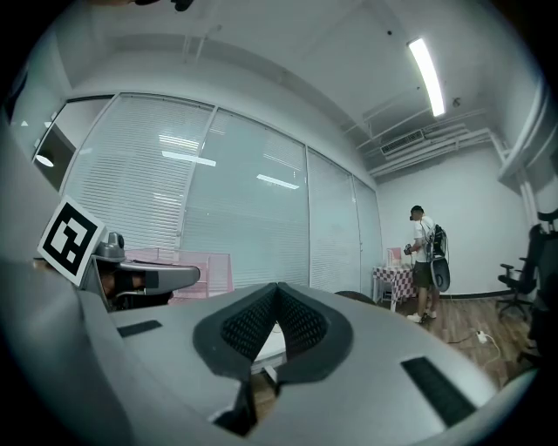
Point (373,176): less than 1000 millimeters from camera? no
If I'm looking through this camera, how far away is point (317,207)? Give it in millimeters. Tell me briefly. The z-distance from the camera to point (317,207) is 1445 millimeters.
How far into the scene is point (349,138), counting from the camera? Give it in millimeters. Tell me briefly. The estimated depth of point (349,138) from the camera is 2433 millimeters.
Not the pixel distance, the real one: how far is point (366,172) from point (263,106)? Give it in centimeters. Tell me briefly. Point (366,172) and point (263,106) are 246.4 centimeters apart.
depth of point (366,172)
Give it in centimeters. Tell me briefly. The camera sees point (366,172) at a depth of 250.9 centimeters.
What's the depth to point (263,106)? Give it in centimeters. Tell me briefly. Along the camera's viewing axis, point (263,106) is 129.8 centimeters out.
